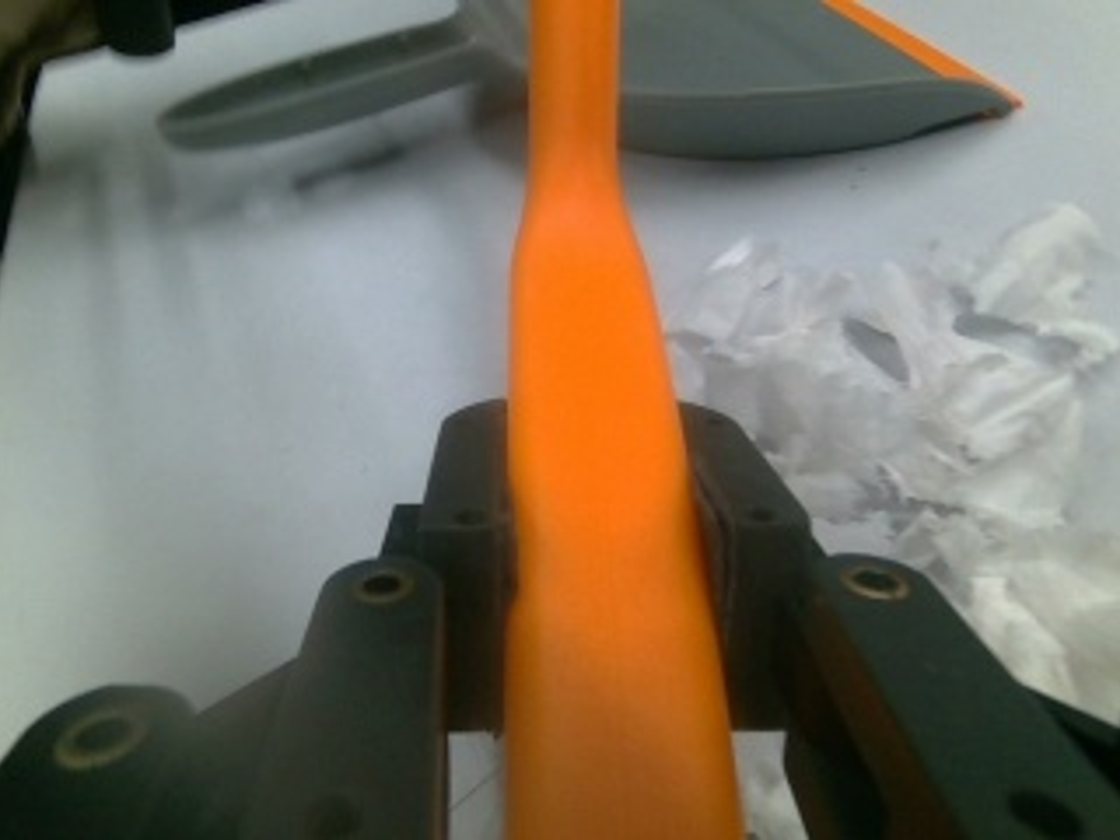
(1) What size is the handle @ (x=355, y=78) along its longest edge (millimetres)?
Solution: My estimate is 103 mm.
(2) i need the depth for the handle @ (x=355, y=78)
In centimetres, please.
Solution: I'd estimate 23.9 cm.
